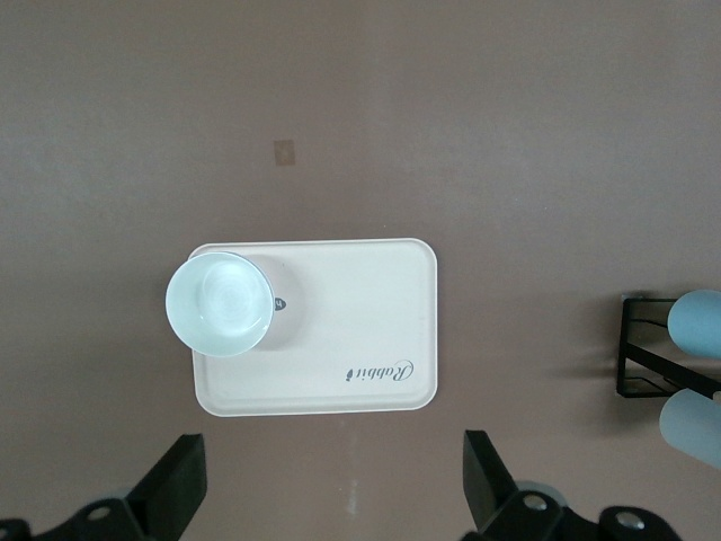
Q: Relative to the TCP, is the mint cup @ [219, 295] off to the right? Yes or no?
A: No
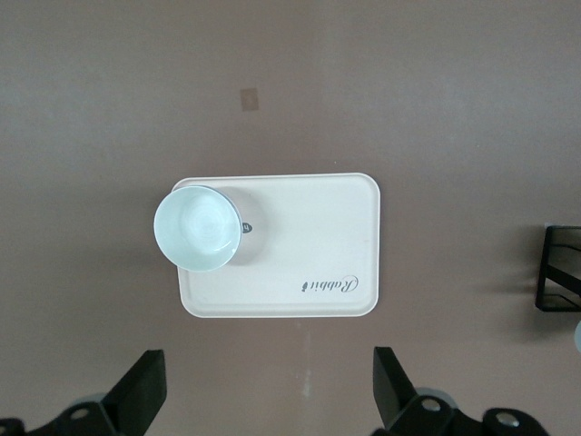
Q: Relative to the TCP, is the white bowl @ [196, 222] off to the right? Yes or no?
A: No
